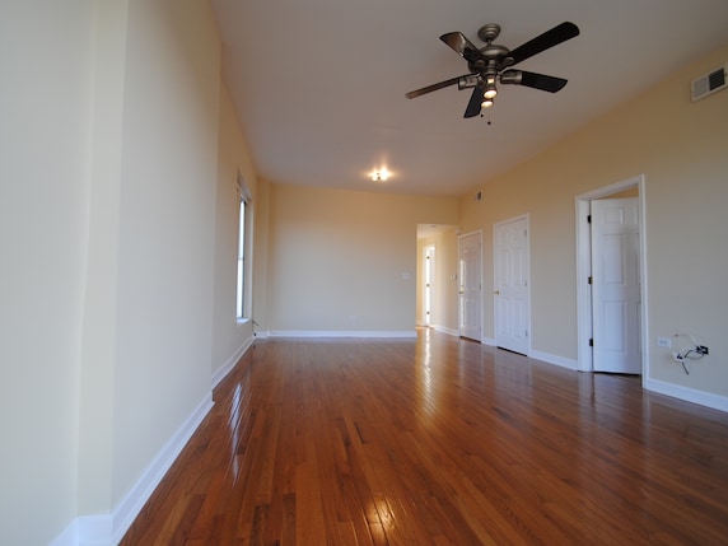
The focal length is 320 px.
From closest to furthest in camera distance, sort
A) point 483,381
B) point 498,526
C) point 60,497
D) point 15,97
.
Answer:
point 15,97 → point 60,497 → point 498,526 → point 483,381

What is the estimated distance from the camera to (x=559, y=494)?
4.86 feet

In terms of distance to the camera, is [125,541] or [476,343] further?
[476,343]

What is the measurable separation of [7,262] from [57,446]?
60cm

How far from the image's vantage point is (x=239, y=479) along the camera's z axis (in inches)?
59.6

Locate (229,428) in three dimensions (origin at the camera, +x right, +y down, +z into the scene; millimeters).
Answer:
(-883, 1016, 2069)

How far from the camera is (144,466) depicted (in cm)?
135

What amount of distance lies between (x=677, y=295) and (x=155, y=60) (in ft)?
13.8

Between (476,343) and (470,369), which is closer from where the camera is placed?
(470,369)

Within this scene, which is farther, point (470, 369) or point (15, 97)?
point (470, 369)

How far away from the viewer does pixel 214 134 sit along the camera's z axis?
2.43m

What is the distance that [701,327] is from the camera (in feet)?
9.20

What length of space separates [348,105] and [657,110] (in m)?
2.97

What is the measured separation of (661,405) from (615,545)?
2.23 m

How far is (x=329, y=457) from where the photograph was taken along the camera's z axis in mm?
1743

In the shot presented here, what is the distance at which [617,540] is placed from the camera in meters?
1.22

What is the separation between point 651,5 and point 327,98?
253cm

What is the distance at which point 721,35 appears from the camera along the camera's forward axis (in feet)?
8.30

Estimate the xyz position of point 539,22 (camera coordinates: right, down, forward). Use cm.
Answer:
(124, -178, 232)

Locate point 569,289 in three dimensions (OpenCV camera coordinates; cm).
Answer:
(258, 21, 414)

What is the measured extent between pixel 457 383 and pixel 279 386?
1.76 meters

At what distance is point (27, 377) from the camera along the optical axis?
2.81ft

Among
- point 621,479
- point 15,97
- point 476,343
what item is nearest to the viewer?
point 15,97
